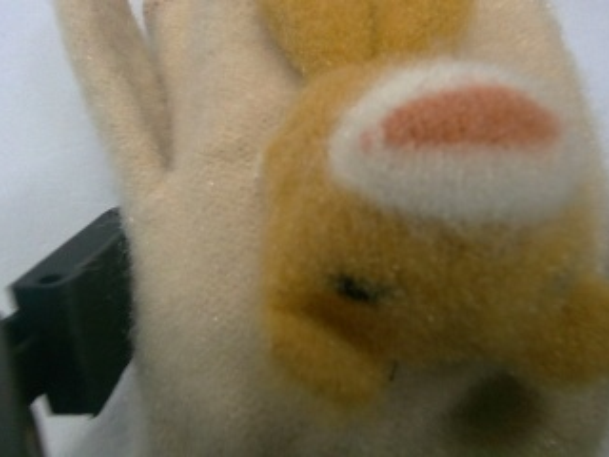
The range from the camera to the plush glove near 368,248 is 54 millimeters.
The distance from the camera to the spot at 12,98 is 116 millimeters.
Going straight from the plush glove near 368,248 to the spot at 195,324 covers 30 millimeters.
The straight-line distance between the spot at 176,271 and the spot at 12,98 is 87 millimeters.
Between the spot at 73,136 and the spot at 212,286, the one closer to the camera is the spot at 212,286.
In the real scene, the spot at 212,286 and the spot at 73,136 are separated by 76 millimeters, point to point.
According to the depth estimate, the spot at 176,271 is 67 millimeters from the camera.
